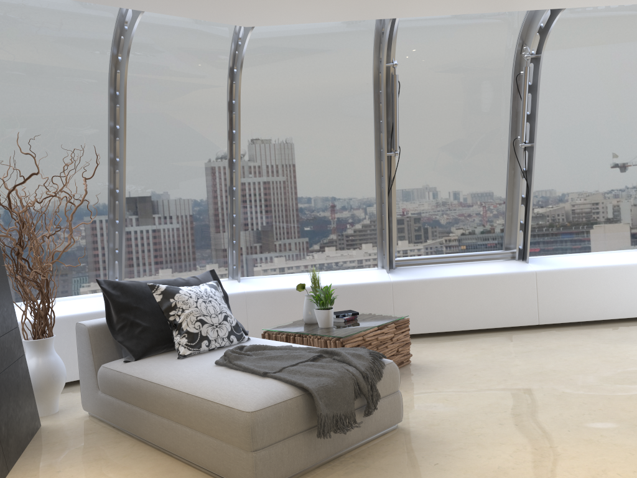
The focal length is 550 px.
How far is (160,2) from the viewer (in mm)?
3860

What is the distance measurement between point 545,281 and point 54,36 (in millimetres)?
5229

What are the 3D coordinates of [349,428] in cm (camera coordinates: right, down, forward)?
(17, 104, 302)

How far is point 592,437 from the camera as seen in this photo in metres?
3.03

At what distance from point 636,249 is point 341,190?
3530mm

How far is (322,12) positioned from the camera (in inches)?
167

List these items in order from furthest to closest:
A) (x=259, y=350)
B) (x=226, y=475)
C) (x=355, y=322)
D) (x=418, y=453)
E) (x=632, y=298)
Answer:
(x=632, y=298) > (x=355, y=322) > (x=259, y=350) > (x=418, y=453) > (x=226, y=475)

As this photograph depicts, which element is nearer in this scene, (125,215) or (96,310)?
(96,310)

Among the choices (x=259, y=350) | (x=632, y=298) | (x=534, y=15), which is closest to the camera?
(x=259, y=350)

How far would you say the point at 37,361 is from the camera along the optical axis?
13.2 ft

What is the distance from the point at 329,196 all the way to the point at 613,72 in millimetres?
3248

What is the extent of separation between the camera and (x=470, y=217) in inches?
244

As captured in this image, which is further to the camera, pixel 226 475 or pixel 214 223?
pixel 214 223

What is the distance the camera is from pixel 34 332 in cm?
416

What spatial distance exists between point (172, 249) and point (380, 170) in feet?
7.74

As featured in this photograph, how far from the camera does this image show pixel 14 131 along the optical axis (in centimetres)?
467

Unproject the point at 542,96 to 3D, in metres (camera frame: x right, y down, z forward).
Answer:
(2.37, -1.51, 5.83)

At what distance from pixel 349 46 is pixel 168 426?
396cm

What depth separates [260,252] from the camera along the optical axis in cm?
620

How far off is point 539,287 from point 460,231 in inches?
40.5

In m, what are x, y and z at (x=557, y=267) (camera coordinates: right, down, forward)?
(2.55, 0.30, 5.91)

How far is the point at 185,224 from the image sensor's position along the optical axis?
577 cm

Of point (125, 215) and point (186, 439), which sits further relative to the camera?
point (125, 215)
